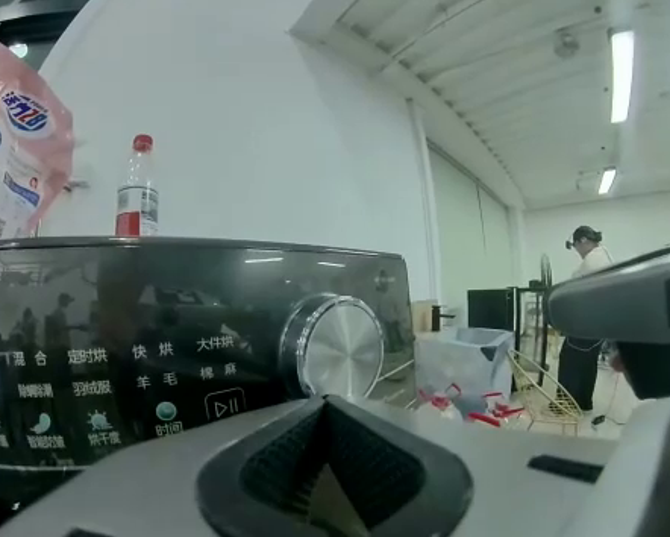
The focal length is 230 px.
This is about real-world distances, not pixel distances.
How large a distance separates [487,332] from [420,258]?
67.0 centimetres

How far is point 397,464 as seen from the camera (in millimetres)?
59

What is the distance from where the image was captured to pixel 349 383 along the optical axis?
0.391 feet

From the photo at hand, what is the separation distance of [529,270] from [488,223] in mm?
1638

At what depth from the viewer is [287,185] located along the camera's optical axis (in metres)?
0.962

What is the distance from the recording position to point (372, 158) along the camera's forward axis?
1.325 meters

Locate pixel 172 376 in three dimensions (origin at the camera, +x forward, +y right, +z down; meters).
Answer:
(0.072, -0.063, 0.042)

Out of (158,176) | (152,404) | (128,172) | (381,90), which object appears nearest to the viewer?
(152,404)

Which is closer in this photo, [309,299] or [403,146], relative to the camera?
[309,299]

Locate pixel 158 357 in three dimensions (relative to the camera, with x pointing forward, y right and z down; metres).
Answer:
(0.070, -0.067, 0.034)

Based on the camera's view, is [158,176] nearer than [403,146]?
Yes

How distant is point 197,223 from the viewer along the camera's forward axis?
2.409 feet

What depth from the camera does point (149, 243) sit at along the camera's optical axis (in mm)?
74

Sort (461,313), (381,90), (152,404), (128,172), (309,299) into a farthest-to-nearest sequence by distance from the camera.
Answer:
1. (461,313)
2. (381,90)
3. (128,172)
4. (309,299)
5. (152,404)

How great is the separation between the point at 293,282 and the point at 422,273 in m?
1.547

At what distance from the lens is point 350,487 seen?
0.077m

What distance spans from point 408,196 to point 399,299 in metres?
1.508

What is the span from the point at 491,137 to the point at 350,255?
10.883 feet

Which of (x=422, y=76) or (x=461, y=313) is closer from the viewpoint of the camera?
(x=422, y=76)

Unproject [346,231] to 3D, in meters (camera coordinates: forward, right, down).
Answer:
(1.147, 0.058, -0.187)

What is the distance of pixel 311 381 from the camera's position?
11.0 centimetres

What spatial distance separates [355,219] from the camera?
1.190m

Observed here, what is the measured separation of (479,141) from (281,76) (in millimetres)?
2566
